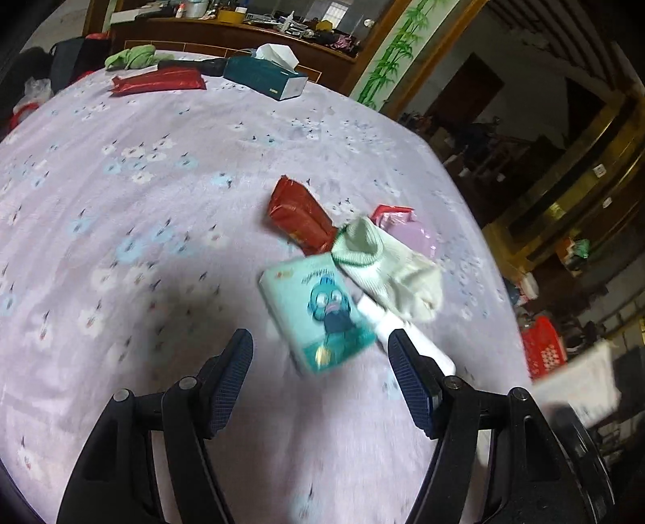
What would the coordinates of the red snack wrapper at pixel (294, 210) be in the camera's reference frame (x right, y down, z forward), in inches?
(-0.7, -1.6, 6.8)
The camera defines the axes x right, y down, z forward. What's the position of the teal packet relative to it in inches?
(-0.3, 0.8, 5.9)
